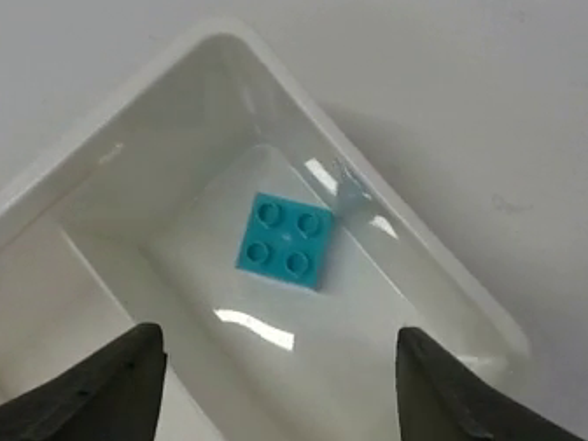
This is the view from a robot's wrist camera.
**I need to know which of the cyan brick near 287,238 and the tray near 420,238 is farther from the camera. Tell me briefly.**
That's the cyan brick.

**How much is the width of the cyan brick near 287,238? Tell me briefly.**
Approximately 3.4 centimetres.

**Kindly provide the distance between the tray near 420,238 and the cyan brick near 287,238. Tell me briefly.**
Close to 8.5 centimetres.

